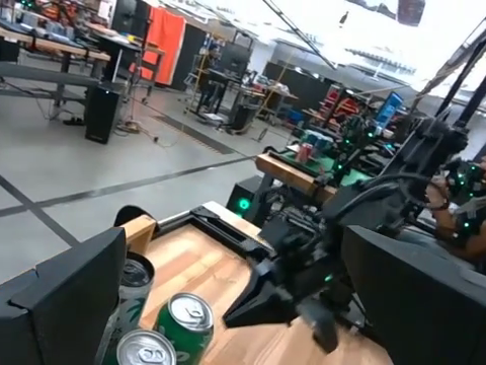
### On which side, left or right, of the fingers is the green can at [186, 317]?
left

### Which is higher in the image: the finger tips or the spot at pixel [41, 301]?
the finger tips

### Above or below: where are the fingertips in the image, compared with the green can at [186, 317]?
above

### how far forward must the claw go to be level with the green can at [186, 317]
18.2 cm

